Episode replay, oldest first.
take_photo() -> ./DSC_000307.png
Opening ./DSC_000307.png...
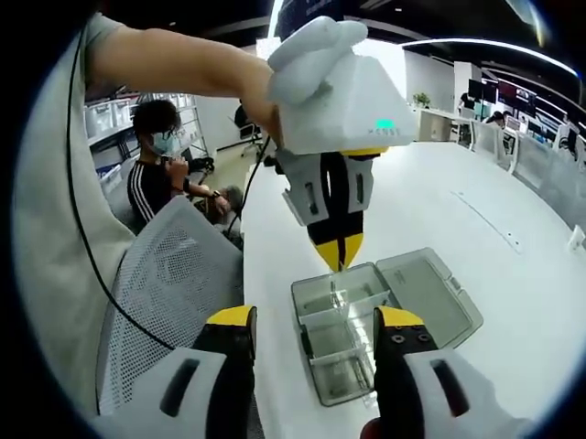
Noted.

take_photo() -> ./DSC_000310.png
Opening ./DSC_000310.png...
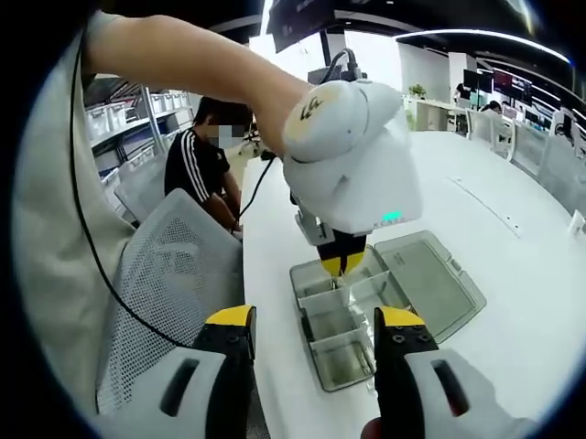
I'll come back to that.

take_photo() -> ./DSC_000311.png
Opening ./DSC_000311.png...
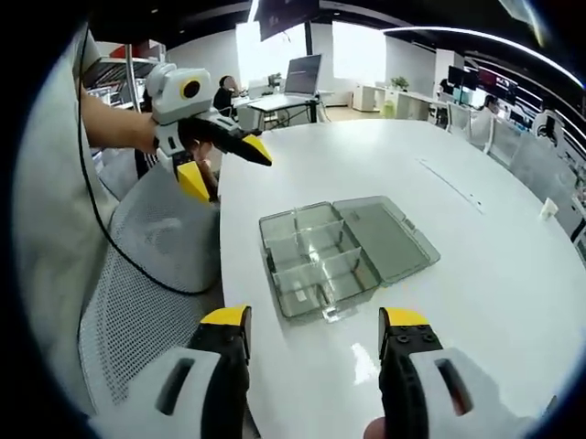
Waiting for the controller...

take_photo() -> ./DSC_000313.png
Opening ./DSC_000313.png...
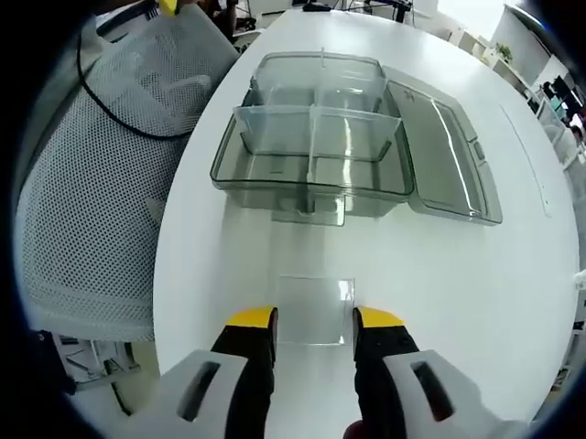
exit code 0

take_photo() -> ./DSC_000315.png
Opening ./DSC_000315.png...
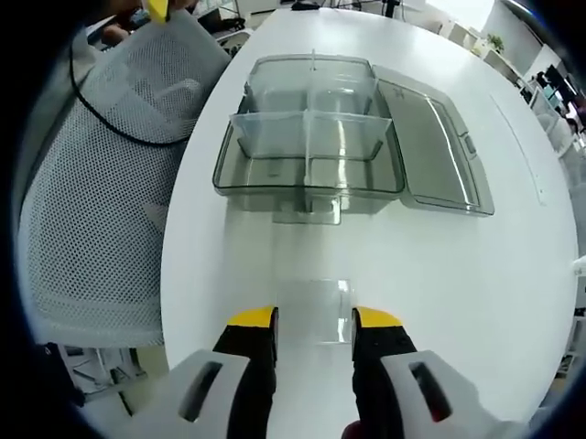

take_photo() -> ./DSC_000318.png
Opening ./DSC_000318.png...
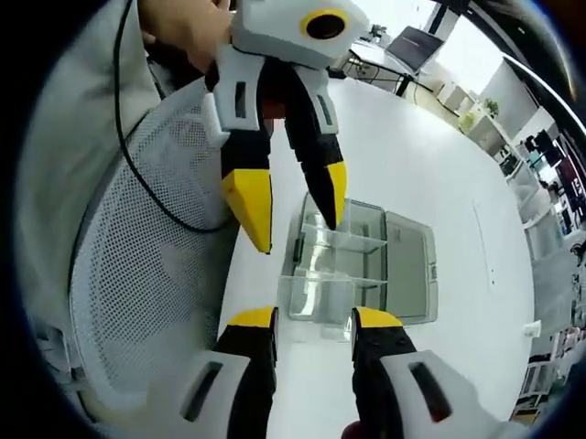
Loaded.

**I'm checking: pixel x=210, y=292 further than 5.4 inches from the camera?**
Yes

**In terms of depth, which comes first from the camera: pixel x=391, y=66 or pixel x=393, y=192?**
Pixel x=393, y=192

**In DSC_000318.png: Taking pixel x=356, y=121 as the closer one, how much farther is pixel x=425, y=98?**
86.3 inches

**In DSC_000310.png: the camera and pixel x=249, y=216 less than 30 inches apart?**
Yes

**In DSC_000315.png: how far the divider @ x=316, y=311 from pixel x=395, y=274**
2.6 inches

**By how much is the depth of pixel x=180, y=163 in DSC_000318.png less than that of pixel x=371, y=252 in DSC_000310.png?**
2.5 inches

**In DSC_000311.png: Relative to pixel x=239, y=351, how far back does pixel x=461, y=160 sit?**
19.1 inches

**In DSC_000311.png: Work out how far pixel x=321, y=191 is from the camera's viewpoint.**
16.1 inches

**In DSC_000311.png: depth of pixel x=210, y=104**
8.0 inches

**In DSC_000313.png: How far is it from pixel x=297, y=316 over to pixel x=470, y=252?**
6.3 inches

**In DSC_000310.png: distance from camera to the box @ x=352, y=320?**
8.7 inches

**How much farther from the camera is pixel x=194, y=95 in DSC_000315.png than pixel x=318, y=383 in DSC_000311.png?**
1.7 inches

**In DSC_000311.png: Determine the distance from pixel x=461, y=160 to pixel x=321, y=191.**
24.4 inches

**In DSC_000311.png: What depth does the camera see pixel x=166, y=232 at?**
9.6 inches

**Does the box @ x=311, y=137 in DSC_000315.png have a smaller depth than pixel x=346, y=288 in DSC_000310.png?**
Yes

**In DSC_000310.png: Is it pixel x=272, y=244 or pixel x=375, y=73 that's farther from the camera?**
Pixel x=375, y=73

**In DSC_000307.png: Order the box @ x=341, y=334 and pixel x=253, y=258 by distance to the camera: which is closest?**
The box @ x=341, y=334

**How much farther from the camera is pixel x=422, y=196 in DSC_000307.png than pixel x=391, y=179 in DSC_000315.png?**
12.8 inches

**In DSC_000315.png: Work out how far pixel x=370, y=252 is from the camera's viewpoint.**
5.5 inches

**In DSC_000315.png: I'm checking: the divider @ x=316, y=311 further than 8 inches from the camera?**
No

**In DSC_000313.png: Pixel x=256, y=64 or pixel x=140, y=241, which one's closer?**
Pixel x=140, y=241

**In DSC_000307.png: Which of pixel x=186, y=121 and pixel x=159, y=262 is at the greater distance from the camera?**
Pixel x=186, y=121

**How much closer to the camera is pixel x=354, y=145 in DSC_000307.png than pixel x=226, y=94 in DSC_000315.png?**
4.5 inches

